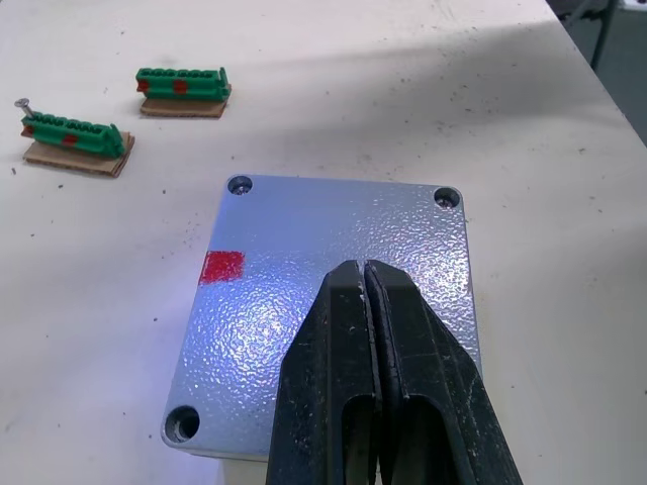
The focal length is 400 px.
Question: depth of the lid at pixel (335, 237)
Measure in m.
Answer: Roughly 0.110 meters

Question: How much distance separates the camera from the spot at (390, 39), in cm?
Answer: Roughly 25.9 centimeters

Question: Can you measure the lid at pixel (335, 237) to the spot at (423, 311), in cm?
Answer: Roughly 4.2 centimeters

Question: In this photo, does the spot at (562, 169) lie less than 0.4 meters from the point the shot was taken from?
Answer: Yes

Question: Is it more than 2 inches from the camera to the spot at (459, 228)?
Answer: Yes

